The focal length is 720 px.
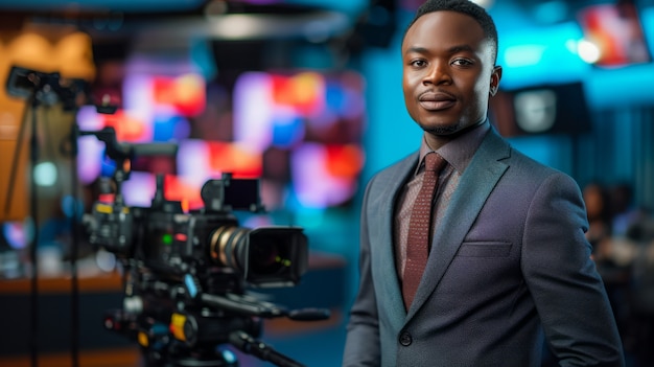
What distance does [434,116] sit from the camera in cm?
126

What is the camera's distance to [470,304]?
1227mm

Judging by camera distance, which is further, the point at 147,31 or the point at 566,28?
the point at 147,31

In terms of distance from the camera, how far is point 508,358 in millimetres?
1216

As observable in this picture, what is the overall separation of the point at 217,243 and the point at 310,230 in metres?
6.50

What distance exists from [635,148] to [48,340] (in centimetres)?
556

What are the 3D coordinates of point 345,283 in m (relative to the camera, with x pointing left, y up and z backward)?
(-0.16, -0.89, -6.45)

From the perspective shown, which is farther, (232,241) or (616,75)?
(616,75)

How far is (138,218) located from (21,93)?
720 millimetres

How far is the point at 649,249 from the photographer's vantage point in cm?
467

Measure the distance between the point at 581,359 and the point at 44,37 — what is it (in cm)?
731

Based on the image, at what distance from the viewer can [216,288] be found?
2.03 m

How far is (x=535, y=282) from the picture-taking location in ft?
3.86

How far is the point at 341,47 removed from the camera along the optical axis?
6852 mm

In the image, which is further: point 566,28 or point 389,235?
point 566,28

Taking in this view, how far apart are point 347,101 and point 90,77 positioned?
112 inches

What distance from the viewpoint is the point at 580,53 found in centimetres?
524

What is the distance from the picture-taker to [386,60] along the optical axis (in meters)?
6.09

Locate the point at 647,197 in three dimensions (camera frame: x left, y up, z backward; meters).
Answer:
(-3.05, -0.13, -6.89)

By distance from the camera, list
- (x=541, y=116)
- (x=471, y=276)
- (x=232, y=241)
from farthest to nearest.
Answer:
(x=541, y=116) > (x=232, y=241) > (x=471, y=276)

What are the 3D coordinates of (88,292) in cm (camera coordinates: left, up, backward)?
(159, -72, -483)

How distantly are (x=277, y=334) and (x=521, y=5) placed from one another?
3255 mm

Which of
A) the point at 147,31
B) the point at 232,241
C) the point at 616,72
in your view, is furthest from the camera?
the point at 147,31
